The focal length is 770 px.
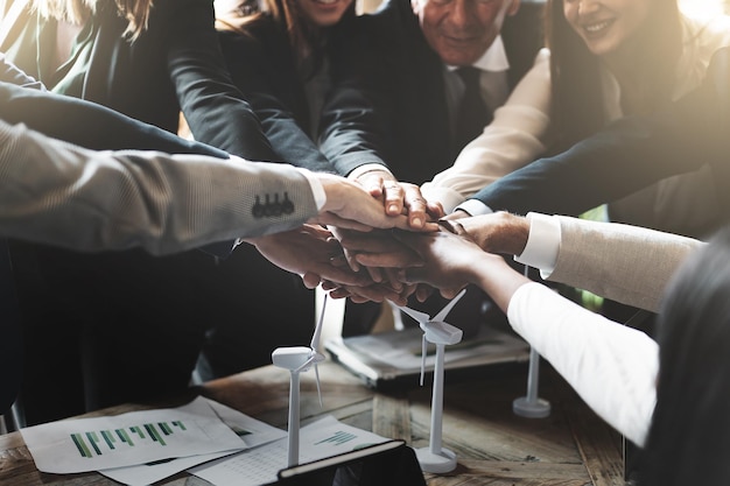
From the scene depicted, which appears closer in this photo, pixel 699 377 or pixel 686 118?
pixel 699 377

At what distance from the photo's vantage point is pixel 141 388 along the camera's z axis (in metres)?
1.48

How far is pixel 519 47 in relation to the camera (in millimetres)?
1689

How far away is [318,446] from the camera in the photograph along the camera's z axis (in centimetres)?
121

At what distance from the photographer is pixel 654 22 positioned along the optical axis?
1.62 m

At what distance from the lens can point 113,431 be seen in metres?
1.21

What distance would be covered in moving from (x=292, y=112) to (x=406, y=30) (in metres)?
0.31

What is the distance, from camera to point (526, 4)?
1670 millimetres

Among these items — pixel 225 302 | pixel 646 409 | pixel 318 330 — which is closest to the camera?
pixel 646 409

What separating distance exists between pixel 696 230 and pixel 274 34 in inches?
38.9

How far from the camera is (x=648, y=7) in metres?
1.61

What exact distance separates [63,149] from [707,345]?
0.70m

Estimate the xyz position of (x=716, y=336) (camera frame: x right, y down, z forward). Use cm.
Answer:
(32, 9, 71)

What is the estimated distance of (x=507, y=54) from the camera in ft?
5.54

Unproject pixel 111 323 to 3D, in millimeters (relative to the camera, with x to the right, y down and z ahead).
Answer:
(-470, 149, 1433)

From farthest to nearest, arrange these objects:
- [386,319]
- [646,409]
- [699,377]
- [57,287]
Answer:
[386,319], [57,287], [646,409], [699,377]

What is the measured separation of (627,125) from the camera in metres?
1.67

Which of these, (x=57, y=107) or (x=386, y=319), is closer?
(x=57, y=107)

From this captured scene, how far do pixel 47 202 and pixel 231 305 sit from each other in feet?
2.73

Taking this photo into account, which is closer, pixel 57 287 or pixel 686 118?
pixel 57 287

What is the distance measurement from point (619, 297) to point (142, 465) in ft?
2.58

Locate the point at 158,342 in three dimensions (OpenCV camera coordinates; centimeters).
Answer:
(-40, 19, 150)

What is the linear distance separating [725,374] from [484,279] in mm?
425
